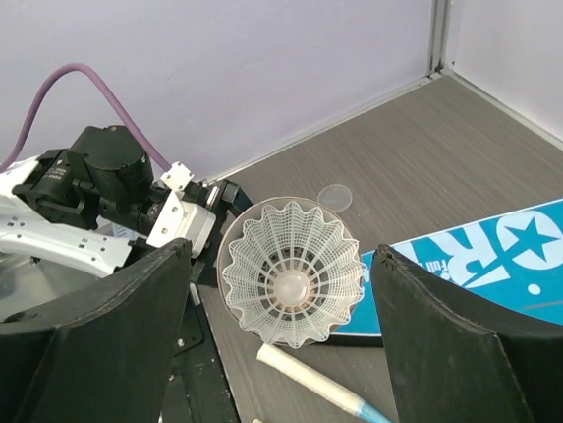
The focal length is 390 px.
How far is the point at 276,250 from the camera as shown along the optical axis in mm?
186

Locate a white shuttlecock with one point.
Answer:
[290,284]

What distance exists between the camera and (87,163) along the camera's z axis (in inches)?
13.62

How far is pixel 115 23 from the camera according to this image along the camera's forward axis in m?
0.623

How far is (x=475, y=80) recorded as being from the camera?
33.72 inches

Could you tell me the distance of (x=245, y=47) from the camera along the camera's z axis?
0.738 meters

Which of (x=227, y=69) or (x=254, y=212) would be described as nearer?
(x=254, y=212)

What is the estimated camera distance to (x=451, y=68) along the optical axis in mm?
909

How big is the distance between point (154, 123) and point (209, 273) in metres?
0.496

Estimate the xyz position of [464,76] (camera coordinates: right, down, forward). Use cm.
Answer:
(42.7, -31.5, 88.0)

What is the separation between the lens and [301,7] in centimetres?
72.4

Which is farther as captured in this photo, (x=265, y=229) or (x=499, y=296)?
(x=499, y=296)

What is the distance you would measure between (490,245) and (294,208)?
20.57 inches

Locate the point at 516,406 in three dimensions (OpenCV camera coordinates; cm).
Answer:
(3.7, 3.1, 6.0)

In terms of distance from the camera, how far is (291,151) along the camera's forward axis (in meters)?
0.840

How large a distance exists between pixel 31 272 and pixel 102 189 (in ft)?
1.854

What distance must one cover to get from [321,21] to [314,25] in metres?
0.016

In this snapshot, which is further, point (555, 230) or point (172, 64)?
point (172, 64)
